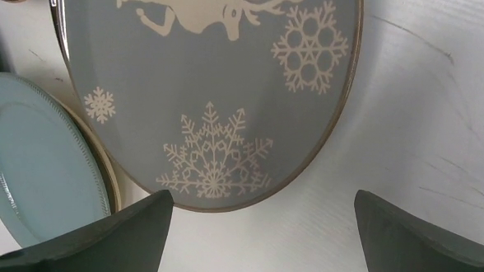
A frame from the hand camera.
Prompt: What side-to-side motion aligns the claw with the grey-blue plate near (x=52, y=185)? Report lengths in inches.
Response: left by 8.8 in

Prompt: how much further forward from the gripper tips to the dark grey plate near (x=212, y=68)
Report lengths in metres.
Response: approx. 0.084 m

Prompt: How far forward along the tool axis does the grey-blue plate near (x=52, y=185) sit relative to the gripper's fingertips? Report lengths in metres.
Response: approx. 0.112 m

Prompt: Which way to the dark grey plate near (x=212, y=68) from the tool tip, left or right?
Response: left

